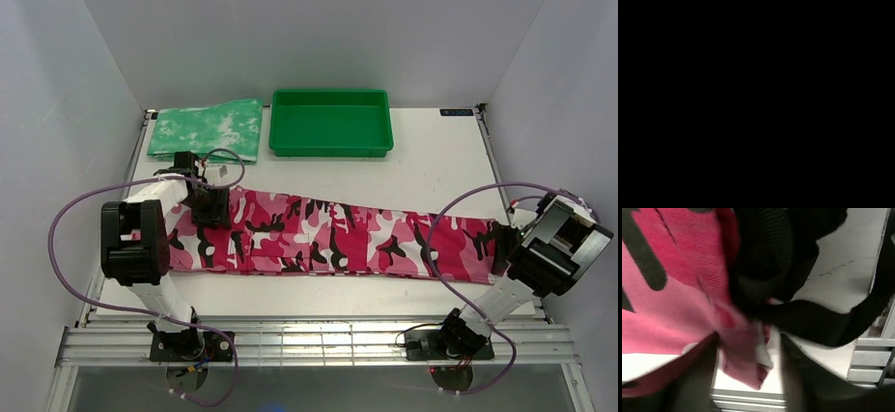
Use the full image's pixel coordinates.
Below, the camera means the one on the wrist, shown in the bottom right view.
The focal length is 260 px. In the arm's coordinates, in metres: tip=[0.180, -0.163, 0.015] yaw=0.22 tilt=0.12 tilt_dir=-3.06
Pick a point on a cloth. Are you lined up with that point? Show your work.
Cloth: at (743, 356)
Going straight down, the gripper lands at: (748, 339)
Error right in the image ≈ 0.000 m
Error up in the image ≈ 0.006 m (measured parallel to the ground, though from here the point appears below the landing spot)
Image right, in the arm's axes = (cos(yaw), sin(yaw)) = (cos(0.22), sin(0.22)) = (0.976, 0.218)
Image up, in the arm's axes = (-sin(yaw), cos(yaw)) = (-0.218, 0.976)
Move = error right × image right + error up × image up = 0.000 × (0.976, 0.218) + 0.006 × (-0.218, 0.976) = (-0.001, 0.006) m
Target = tip + move = (0.180, -0.163) + (-0.001, 0.006) = (0.179, -0.157) m
Distance to move = √((-0.001)² + 0.006²) = 0.006 m
Lined up (within 0.02 m)? 0.006 < 0.02, so yes
